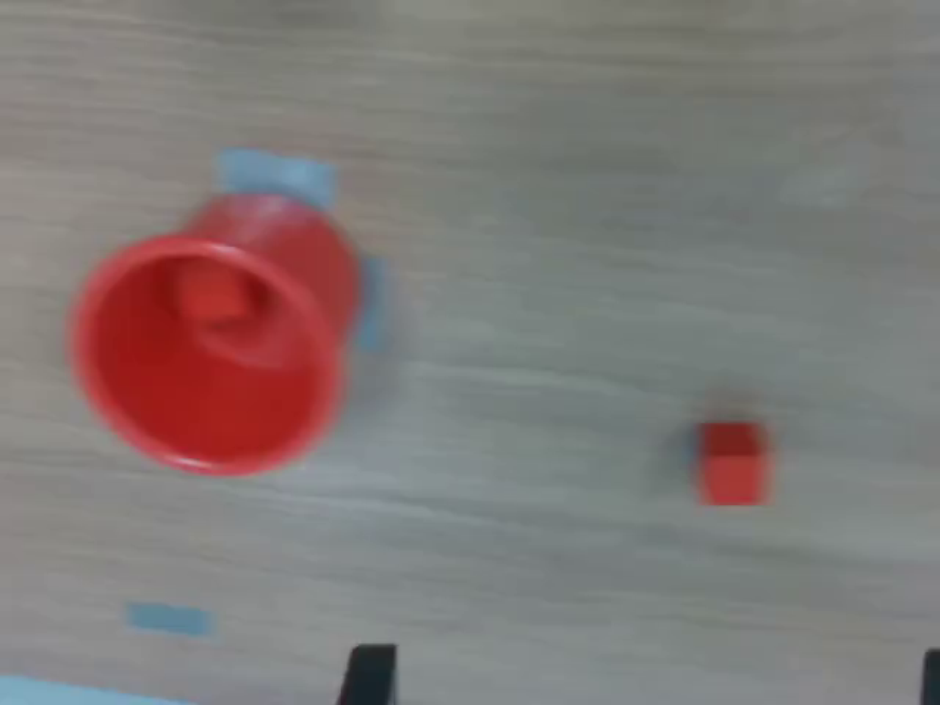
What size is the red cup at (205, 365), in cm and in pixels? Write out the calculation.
Real size ≈ 10.4 cm
Edge pixels: (186, 469), (238, 196)
Size in pixels = sqrt((238 - 186)^2 + (469 - 196)^2) = 278 px
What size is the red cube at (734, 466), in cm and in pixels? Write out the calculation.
Real size ≈ 3.6 cm
Edge pixels: (734, 422), (734, 504)
Size in pixels = 504 - 422 = 82 px
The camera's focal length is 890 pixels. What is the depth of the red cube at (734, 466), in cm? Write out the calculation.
Distance = focal length * real size / size in pixels = 890 * 3.6 / 82 = 39.1 cm
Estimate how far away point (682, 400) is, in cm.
38.6
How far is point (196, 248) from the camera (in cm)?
28.9
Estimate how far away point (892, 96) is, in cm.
31.8
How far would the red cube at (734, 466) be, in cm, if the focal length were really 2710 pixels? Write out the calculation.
Distance = focal length * real size / size in pixels = 2710 * 3.6 / 82 = 119.0 cm
